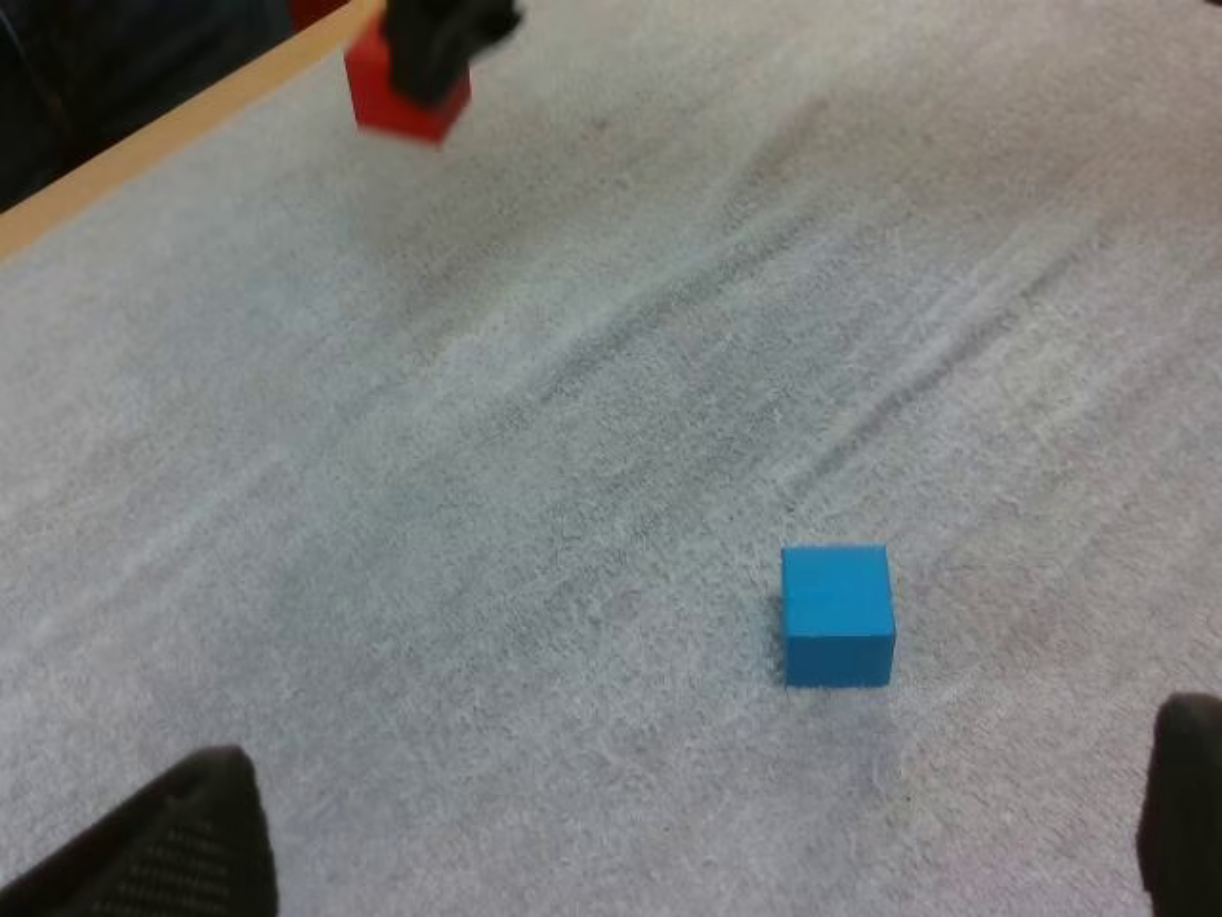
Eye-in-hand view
In this photo, of the blue cube seen at (839, 612) and the red cube seen at (384, 104), the one closer to the camera is the blue cube.
Width-wise, the blue cube seen at (839, 612) comes in at 3.9 centimeters.
